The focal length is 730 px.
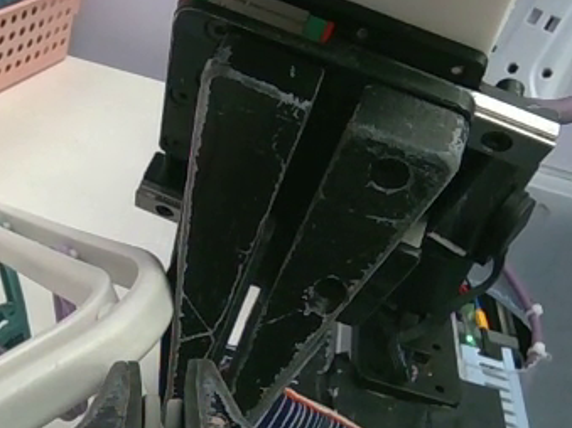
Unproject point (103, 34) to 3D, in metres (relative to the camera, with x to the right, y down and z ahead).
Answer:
(-0.195, -0.190, 0.775)

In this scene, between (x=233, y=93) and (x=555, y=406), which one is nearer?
(x=233, y=93)

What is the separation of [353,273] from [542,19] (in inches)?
13.17

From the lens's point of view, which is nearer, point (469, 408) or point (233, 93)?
point (233, 93)

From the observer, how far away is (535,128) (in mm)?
154

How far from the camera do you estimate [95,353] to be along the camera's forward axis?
6.06 inches

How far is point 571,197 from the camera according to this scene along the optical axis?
77.7 cm

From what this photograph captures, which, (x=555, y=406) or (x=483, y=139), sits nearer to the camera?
(x=483, y=139)

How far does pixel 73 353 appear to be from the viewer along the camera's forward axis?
0.15m

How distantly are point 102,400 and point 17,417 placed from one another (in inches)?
1.85

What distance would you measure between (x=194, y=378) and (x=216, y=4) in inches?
2.79

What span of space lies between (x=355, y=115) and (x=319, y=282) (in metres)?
0.04

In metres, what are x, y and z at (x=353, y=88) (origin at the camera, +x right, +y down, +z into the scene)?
(0.012, -0.023, 0.144)

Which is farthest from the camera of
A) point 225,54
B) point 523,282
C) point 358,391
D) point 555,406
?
point 523,282

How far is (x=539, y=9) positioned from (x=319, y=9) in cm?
33.0

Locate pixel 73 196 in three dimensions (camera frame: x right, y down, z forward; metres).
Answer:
(-0.164, -0.014, 0.549)

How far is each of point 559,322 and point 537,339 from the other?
4.5cm

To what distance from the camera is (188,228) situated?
0.16 m

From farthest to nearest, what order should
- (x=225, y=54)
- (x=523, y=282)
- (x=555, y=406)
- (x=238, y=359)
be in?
1. (x=523, y=282)
2. (x=555, y=406)
3. (x=238, y=359)
4. (x=225, y=54)

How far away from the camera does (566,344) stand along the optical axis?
0.57 m

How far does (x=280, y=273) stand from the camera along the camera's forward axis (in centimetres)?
15.9

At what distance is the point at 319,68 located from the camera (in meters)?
0.14

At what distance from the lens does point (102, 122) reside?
65.3cm
